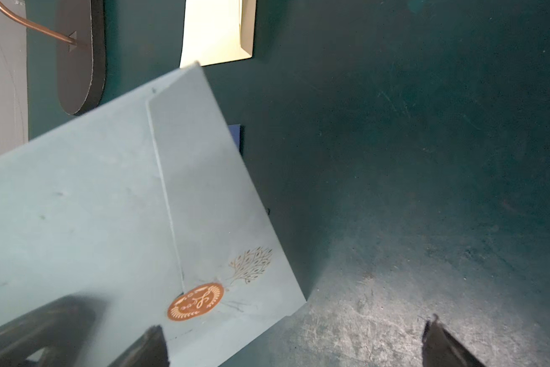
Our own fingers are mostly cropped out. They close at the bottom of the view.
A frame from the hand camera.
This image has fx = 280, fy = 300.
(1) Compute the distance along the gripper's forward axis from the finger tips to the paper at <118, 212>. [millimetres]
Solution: 25 mm.
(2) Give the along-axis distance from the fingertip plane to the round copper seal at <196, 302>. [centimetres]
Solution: 5.2 cm.
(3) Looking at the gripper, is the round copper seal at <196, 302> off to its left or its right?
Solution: Left.
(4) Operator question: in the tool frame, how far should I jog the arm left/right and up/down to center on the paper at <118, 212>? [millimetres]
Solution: Left by 63 mm; up by 33 mm.
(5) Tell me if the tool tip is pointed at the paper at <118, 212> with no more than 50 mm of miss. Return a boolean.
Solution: False
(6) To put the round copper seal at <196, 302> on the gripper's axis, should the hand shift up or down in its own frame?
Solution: Down.
